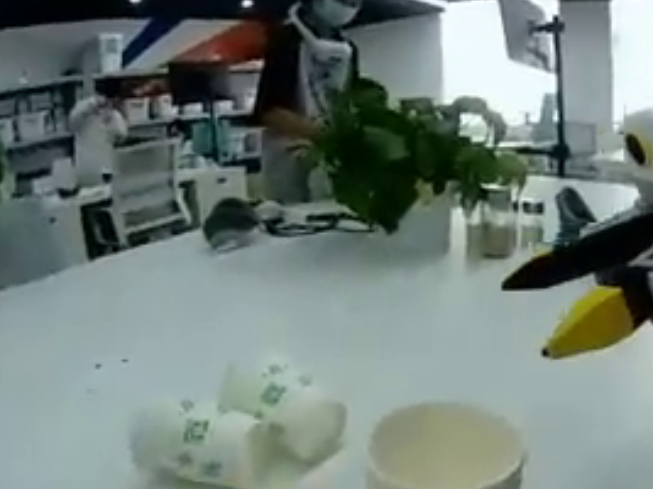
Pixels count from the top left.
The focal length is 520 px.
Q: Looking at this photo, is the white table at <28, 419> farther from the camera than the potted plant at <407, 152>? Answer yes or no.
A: no
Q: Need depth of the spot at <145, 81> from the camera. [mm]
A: 5121 mm
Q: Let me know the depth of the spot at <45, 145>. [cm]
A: 432.9 cm
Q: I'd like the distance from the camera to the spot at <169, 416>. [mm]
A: 338 mm
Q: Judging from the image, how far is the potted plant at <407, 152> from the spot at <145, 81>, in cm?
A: 503.3 cm
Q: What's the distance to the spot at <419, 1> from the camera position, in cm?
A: 577.0 cm
